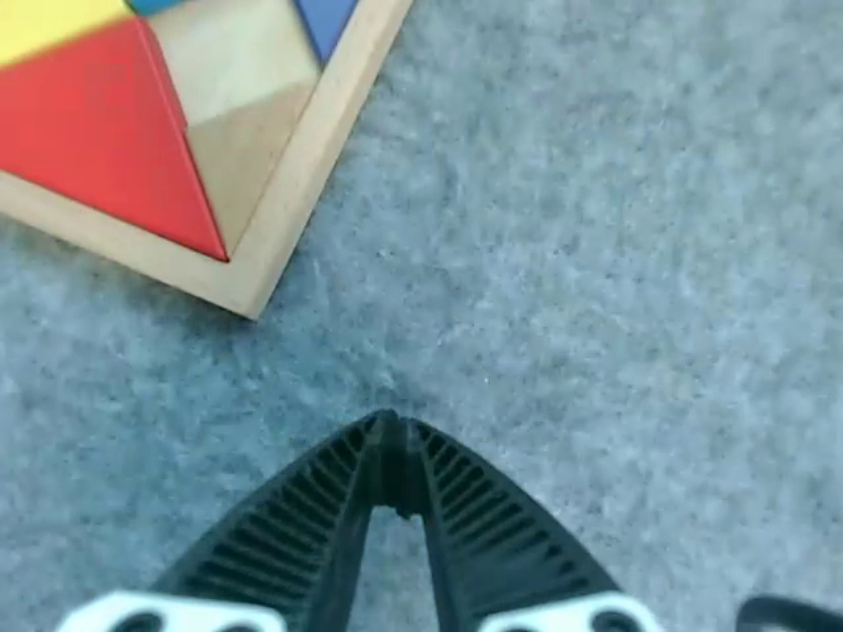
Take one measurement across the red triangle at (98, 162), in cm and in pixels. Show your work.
Real size ≈ 3.7 cm
Endpoints: (35, 182), (183, 137)
Apparent size = sqrt((183 - 35)^2 + (182 - 137)^2) = 155 px
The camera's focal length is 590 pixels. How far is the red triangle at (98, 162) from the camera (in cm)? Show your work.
Depth = focal length * real size / apparent size = 590 * 3.7 / 155 = 14.1 cm
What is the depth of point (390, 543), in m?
0.134
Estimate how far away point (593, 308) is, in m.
0.141
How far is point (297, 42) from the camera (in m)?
0.151
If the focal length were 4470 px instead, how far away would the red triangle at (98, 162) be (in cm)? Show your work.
Depth = focal length * real size / apparent size = 4470 * 3.7 / 155 = 106.7 cm
